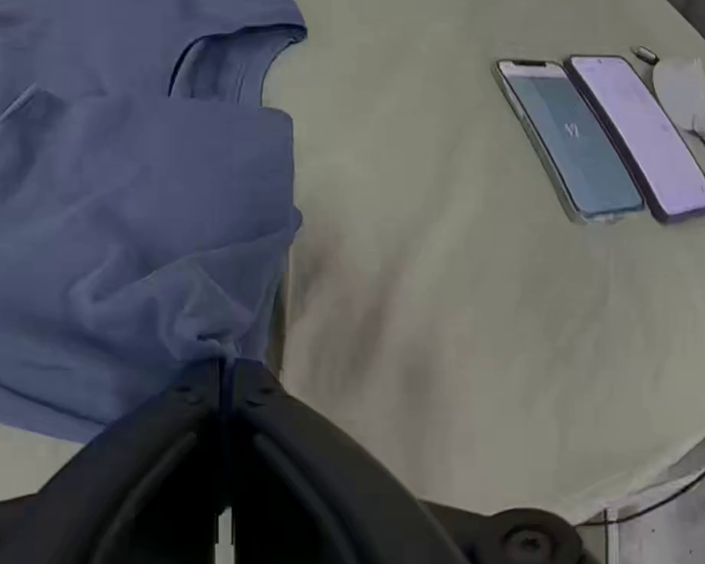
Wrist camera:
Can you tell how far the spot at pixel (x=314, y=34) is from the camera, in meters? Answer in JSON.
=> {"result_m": 0.282}
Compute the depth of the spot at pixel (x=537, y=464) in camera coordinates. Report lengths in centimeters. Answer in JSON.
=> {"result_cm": 18.5}
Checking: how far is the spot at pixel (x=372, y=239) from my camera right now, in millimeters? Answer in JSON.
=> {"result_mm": 217}
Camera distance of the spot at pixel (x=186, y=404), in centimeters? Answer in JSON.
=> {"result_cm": 8.9}
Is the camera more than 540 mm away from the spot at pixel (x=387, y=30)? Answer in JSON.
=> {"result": false}
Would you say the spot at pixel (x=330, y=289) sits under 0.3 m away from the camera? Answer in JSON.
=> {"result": true}
